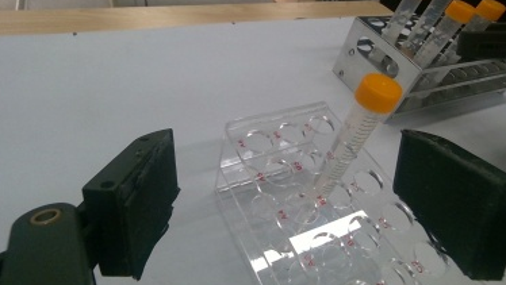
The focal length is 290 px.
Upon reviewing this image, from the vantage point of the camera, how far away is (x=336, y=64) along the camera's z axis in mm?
369

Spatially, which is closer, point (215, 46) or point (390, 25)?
point (390, 25)

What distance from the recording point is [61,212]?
0.199ft

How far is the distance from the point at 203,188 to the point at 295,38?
284mm

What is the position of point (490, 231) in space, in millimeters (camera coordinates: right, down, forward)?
(55, 21, 67)

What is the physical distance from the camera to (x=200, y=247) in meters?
0.197

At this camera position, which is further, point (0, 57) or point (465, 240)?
point (0, 57)

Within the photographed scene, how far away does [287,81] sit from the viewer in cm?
34.6

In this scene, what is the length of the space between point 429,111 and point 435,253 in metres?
0.260

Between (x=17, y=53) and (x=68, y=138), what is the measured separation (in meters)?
0.137

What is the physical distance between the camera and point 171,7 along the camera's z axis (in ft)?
1.513

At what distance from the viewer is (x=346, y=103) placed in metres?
0.338

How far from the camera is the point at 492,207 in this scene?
6.5 centimetres

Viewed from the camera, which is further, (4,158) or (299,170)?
(4,158)

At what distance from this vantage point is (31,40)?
1.026 feet

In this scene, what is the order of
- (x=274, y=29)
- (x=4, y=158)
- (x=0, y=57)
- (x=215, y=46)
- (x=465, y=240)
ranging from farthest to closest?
(x=274, y=29) > (x=215, y=46) > (x=0, y=57) > (x=4, y=158) > (x=465, y=240)

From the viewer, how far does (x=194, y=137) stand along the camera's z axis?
0.862ft

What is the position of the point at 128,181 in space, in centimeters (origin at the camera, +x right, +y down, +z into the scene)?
(-2.8, 0.9, 6.6)

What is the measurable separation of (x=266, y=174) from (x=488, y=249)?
0.105 meters

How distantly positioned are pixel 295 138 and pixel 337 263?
0.256ft

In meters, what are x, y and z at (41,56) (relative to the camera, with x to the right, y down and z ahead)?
(-0.216, -0.088, 0.299)

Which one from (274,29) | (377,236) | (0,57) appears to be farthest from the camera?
(274,29)
